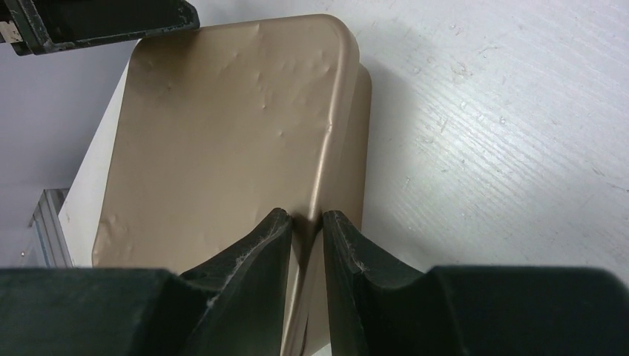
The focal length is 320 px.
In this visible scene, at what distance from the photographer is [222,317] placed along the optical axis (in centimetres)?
5.0

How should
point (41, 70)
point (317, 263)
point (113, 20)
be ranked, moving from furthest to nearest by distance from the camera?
point (41, 70)
point (113, 20)
point (317, 263)

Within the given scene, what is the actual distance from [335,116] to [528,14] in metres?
0.110

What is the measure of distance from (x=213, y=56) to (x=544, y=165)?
0.184 meters

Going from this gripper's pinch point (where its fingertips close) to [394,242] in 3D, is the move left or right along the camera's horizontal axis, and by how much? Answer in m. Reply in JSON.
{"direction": "right", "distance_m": 0.051}

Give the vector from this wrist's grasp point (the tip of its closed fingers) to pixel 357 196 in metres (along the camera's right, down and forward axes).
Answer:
(0.030, -0.007, 0.043)

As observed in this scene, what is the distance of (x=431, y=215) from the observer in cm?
17.7

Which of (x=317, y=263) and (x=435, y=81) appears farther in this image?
(x=435, y=81)

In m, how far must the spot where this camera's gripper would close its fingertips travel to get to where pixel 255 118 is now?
0.059

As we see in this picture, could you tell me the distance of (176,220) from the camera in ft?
0.626

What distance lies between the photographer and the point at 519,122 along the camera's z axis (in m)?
0.156

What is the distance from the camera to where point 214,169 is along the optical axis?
0.179 meters

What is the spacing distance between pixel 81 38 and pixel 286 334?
0.596ft

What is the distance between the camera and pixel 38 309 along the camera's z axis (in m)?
0.030

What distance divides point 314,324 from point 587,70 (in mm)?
171

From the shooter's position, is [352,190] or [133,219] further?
[133,219]

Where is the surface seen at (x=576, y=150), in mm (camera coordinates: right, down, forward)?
(119, -12, 143)

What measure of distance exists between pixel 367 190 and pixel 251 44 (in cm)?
10.8

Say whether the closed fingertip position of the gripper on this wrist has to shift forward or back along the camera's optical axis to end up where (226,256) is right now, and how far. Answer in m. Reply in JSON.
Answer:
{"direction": "back", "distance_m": 0.060}

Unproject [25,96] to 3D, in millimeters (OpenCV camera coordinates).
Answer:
(-366, -103, 406)

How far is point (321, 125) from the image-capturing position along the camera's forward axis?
0.148m

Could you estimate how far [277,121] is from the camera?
16.1 cm

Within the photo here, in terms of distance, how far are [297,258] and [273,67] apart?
3.81 inches

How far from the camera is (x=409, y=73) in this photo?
18.9 centimetres

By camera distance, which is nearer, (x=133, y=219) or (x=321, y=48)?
(x=321, y=48)

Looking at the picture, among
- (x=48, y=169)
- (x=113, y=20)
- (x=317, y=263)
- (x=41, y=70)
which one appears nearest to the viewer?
(x=317, y=263)

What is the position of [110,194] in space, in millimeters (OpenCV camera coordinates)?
(-145, 12, 231)
